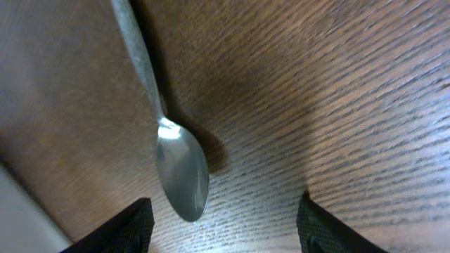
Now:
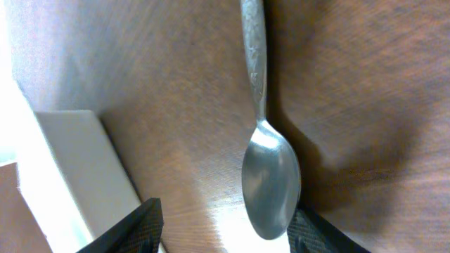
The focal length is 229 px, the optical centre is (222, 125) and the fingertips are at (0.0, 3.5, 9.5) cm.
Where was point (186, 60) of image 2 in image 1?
[74, 70]
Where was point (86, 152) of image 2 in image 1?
out of view
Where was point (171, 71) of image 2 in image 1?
[61, 82]
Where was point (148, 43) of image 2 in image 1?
[29, 56]
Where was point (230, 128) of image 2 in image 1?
[129, 128]
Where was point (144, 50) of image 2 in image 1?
[27, 64]
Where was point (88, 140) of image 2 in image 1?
out of view
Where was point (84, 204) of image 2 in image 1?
out of view
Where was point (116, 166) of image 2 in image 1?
[17, 195]
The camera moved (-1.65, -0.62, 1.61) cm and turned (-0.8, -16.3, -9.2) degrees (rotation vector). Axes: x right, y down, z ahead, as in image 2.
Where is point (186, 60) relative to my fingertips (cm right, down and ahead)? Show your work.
Match in image 1: (74, 70)
Lens distortion: small
Without the rotation = (74, 70) rotated by (0.8, 16.3, 9.2) degrees = (162, 58)
Parallax in x = 162 - 186 = -24 px
Pixels from centre = 162 - 222 = -60 px
Depth = (focal length * move right - pixels from centre * move ahead) / parallax = (229 * (-1.65) - (-60) * 1.61) / (-24) = (-377.85 - (-96.6)) / (-24) = -281.25 / (-24) = 11.7 cm
Right of the camera = (x - centre x) * depth / focal length = (186 - 222) * 11.7 / 229 = -1.8 cm
Down from the camera = (y - centre y) * depth / focal length = (60 - 125) * 11.7 / 229 = -3.3 cm
Offset = (right, down, depth) - fingertips = (-1.8, -3.3, 11.7) - (0.0, 3.5, 9.5) = (-1.8, -6.8, 2.2) cm
If I closed now, would that point be between the fingertips? no
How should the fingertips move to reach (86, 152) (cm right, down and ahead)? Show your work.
Match in image 1: out of view, so can't triangulate
Estimated depth: about 17.6 cm
Right of the camera = (x - centre x) * depth / focal length = (86 - 222) * 17.6 / 229 = -10.5 cm
Down from the camera = (y - centre y) * depth / focal length = (152 - 125) * 17.6 / 229 = 2.1 cm
Offset = (right, down, depth) - fingertips = (-10.5, 2.1, 17.6) - (0.0, 3.5, 9.5) = (-10.5, -1.4, 8.1) cm
If I closed now, would that point be between the fingertips? no
